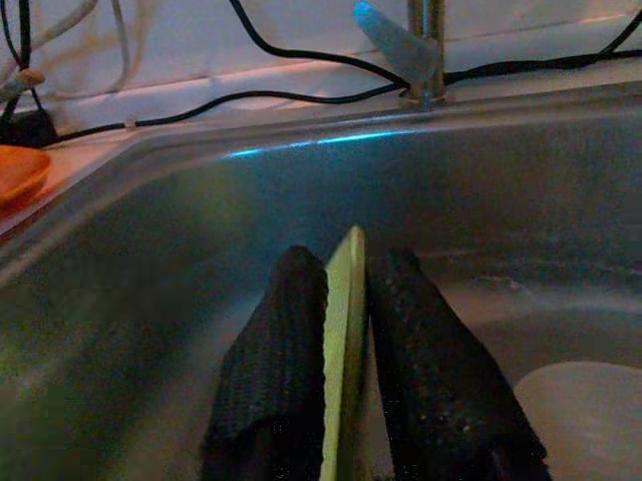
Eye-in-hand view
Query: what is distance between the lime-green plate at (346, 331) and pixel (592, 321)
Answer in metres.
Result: I'd say 0.313 metres.
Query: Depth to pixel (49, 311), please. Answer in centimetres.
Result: Roughly 23.0 centimetres from the viewpoint.
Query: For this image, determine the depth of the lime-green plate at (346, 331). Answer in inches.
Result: Looks like 3.5 inches.
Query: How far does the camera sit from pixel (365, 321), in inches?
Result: 3.5 inches, roughly.
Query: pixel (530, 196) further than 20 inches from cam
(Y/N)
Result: N.
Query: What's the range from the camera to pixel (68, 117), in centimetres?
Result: 41.9 centimetres.
